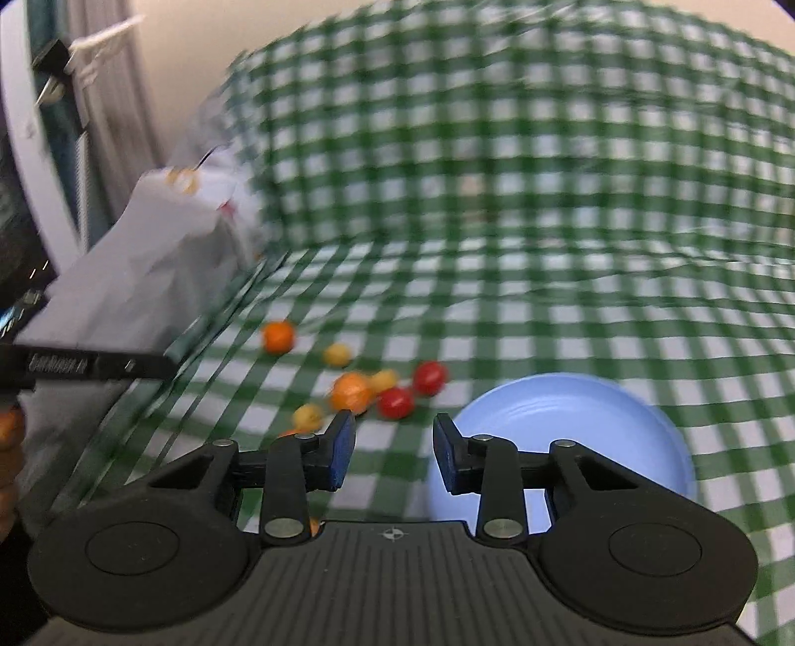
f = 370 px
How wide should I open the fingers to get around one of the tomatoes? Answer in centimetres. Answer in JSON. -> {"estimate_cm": 4}
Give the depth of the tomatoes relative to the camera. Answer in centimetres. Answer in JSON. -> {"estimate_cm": 34}
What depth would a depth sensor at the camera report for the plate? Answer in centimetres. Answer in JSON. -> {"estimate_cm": 31}
